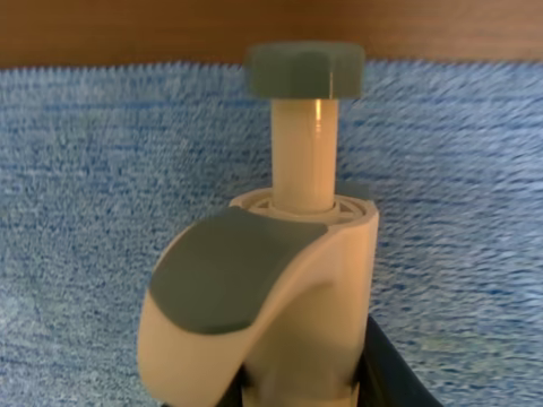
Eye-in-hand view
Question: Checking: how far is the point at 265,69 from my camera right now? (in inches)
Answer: about 2.8 in

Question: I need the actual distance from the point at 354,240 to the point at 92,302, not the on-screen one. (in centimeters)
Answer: about 12.4 cm

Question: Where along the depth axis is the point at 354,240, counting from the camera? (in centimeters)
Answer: about 7.2 cm

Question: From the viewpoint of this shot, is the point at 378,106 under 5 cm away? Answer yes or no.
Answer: no

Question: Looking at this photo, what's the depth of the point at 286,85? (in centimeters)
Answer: about 6.8 cm

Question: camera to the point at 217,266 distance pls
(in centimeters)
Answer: about 6.7 cm

